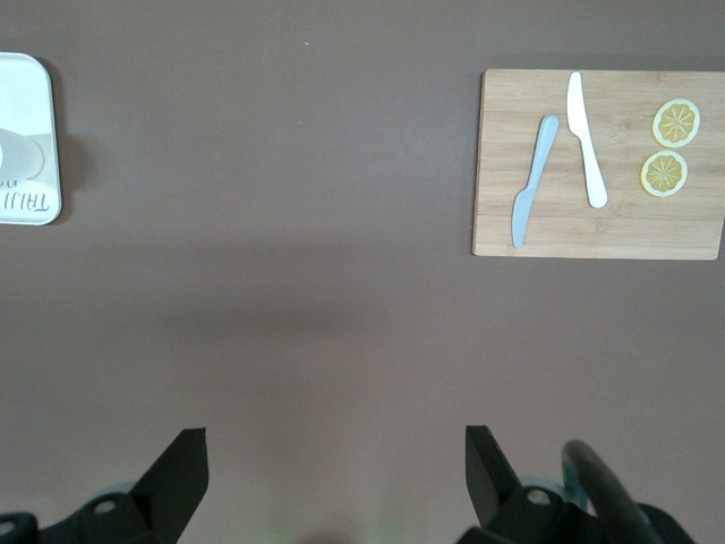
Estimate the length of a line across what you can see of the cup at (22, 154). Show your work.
Real size ≈ 5.9 cm
Edge pixels: (22, 135), (22, 179)
Apparent size = 179 - 135 = 44 px
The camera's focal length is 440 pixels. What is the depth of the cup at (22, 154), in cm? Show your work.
Distance = focal length * real size / apparent size = 440 * 5.9 / 44 = 59.0 cm
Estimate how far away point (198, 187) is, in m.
0.597
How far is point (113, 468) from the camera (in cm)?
67.8
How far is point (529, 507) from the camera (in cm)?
10.0
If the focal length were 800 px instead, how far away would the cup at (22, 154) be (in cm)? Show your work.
Distance = focal length * real size / apparent size = 800 * 5.9 / 44 = 107.3 cm
